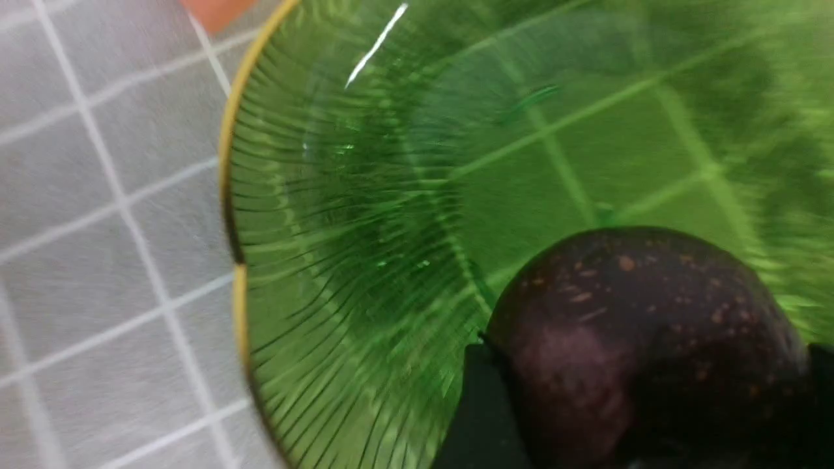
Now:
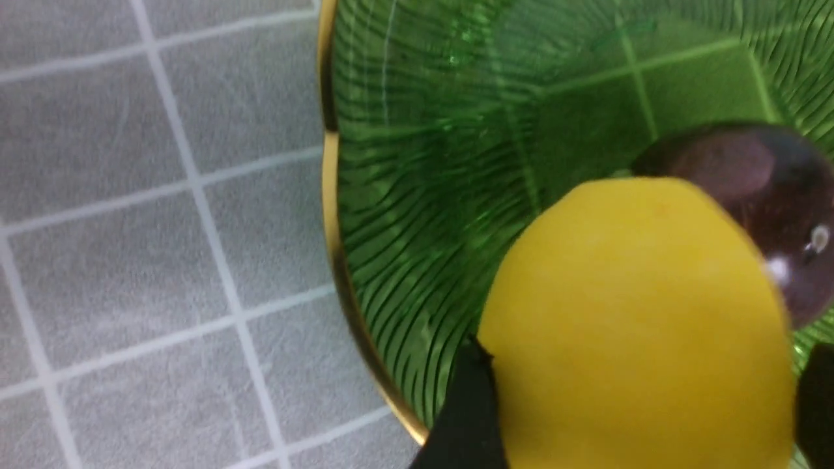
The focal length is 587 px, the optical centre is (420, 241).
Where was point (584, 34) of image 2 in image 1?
[491, 112]
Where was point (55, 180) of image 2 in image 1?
[61, 328]
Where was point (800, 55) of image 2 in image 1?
[714, 81]
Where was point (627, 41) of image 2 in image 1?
[533, 109]
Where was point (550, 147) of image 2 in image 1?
[474, 219]
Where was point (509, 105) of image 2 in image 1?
[429, 190]
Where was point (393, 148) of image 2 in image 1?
[324, 252]
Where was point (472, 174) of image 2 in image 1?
[403, 257]
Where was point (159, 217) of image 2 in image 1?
[143, 344]
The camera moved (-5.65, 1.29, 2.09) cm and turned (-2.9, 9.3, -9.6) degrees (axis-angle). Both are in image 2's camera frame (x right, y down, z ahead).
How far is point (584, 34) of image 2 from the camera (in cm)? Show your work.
In image 1: (491, 112)
Lens distortion: small
With the camera's turn undone = (491, 112) rotated by (2.9, -9.3, 9.6) degrees = (419, 88)
Shift in x = 419 - 584 = -165 px
Pixels from centre = 419 - 420 = -1 px
Depth = (focal length * move right - pixels from centre * move ahead) / shift = (587 * (-5.65) - (-1) * 2.09) / (-165) = (-3316.55 - (-2.09)) / (-165) = -3314.46 / (-165) = 20.1 cm
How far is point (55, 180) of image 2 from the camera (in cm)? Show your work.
In image 1: (61, 328)
Lens distortion: small
With the camera's turn undone = (61, 328) rotated by (2.9, -9.3, 9.6) degrees = (-92, 230)
Shift in x = -92 - 55 = -147 px
Pixels from centre = -92 - 420 = -512 px
Depth = (focal length * move right - pixels from centre * move ahead) / shift = (587 * (-5.65) - (-512) * 2.09) / (-147) = (-3316.55 - (-1070.08)) / (-147) = -2246.47 / (-147) = 15.3 cm
